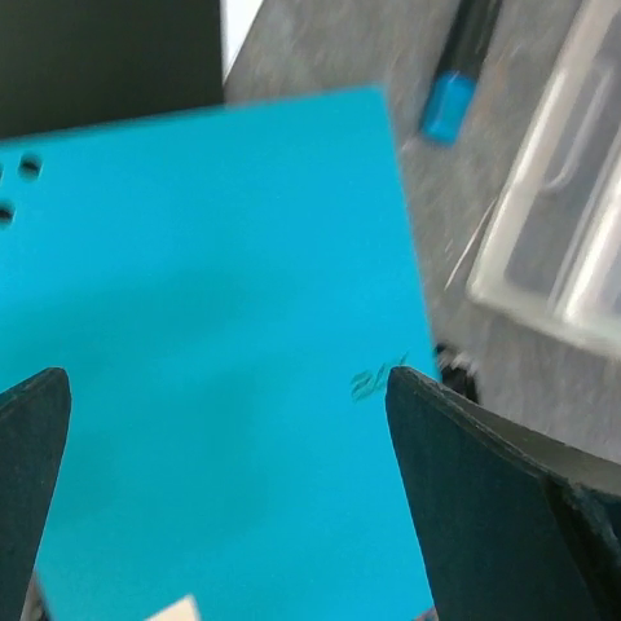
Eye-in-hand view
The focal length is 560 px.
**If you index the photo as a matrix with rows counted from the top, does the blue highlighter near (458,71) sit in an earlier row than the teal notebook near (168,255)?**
yes

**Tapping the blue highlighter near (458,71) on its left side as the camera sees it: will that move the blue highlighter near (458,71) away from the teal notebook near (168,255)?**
yes

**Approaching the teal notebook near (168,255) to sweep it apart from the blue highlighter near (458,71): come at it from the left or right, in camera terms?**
right

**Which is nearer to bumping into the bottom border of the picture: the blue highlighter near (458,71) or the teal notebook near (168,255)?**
the teal notebook

